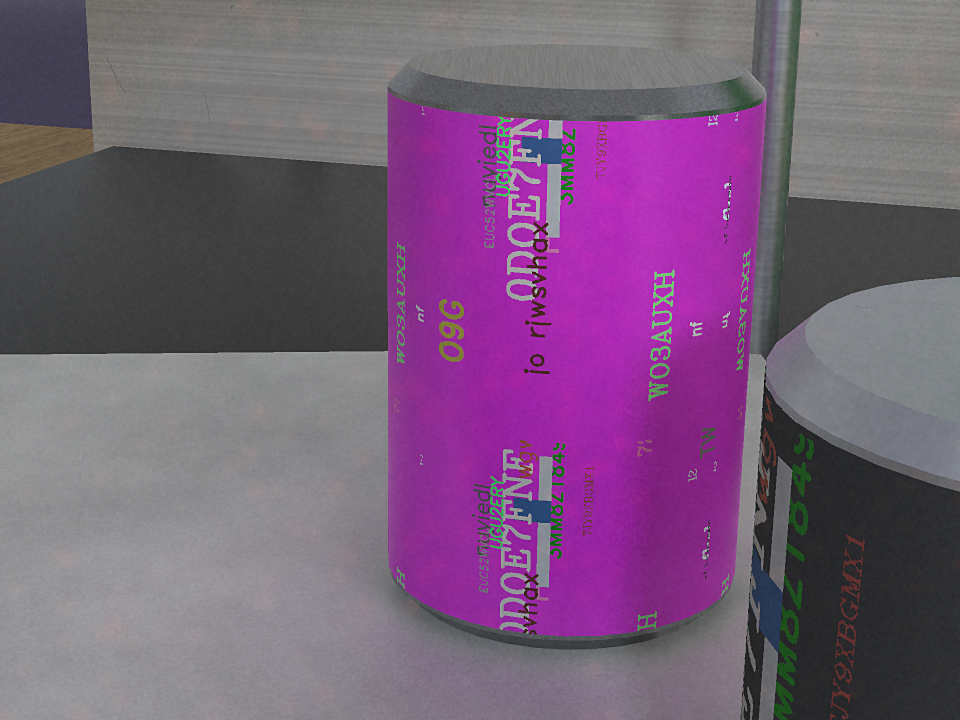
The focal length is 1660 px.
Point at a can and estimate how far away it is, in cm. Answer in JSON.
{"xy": [569, 336], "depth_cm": 30.3}
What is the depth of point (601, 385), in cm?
30.6
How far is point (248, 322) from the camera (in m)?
0.57
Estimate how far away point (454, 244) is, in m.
0.31
